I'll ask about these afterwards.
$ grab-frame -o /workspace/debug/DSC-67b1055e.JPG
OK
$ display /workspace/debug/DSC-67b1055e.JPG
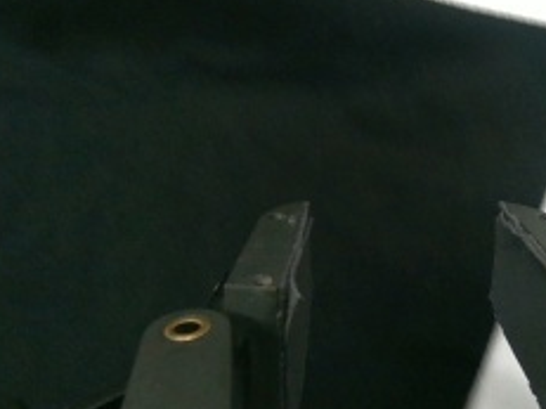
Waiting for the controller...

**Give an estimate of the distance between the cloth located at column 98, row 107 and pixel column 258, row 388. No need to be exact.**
19 cm

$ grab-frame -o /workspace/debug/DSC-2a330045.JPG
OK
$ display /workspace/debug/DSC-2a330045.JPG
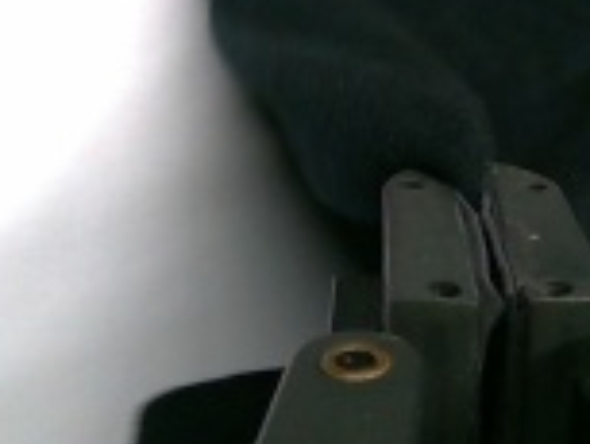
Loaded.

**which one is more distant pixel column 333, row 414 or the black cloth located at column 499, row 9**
the black cloth located at column 499, row 9

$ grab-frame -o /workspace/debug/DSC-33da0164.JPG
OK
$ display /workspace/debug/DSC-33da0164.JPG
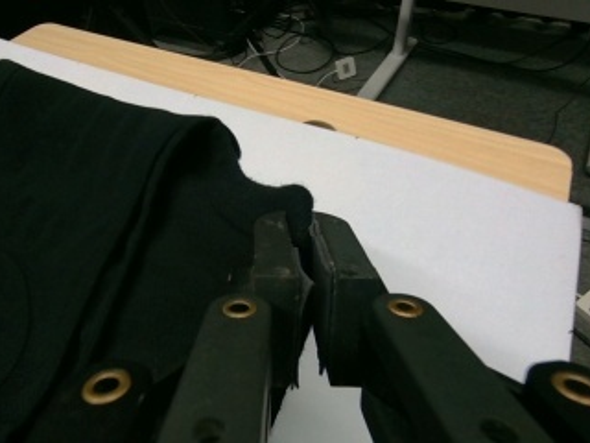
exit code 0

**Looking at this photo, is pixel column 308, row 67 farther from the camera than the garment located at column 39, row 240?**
yes

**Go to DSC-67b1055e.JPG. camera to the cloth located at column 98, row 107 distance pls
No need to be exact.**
24 cm

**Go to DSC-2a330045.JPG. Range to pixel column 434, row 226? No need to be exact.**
10 cm

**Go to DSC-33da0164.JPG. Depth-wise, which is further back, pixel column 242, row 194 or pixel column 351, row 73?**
pixel column 351, row 73

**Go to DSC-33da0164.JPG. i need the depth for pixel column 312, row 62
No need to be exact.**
168 cm

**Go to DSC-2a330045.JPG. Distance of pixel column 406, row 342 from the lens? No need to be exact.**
9 cm

